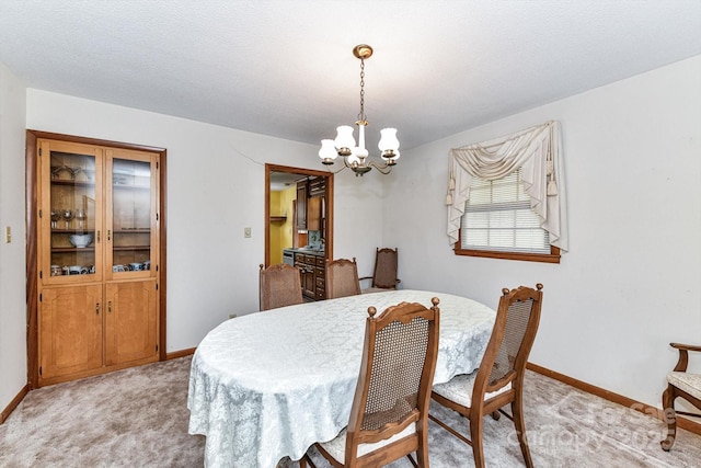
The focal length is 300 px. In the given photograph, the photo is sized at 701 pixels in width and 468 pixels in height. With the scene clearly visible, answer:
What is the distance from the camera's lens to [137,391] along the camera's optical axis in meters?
2.53

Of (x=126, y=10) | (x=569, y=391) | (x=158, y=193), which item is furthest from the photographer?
(x=158, y=193)

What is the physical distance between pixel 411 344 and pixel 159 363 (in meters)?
2.97

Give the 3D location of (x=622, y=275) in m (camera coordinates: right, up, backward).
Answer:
(2.18, -0.33, -2.44)

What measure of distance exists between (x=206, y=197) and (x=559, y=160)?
355 cm

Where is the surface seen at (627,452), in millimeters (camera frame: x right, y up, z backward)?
(1703, -1342, -1876)

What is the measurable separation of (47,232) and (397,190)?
393 cm

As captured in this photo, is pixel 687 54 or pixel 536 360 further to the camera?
pixel 536 360

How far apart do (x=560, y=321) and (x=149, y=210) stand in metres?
4.12

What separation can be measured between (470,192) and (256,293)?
2824 mm

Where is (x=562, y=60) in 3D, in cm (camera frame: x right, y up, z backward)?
(148, 121, -213)

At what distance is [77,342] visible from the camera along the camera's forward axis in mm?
2744

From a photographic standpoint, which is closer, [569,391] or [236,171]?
[569,391]

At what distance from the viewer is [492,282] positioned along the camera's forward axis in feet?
11.0

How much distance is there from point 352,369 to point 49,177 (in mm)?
3128

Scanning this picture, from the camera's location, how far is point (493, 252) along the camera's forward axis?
334 centimetres

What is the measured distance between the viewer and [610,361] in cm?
249

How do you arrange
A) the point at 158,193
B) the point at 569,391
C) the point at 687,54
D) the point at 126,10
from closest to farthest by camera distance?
the point at 126,10 < the point at 687,54 < the point at 569,391 < the point at 158,193

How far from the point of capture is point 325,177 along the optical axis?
4.35 metres

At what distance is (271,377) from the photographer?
1.25 m

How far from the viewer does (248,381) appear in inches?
48.4

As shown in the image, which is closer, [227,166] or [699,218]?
[699,218]

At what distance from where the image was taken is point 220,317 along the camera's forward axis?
11.4ft
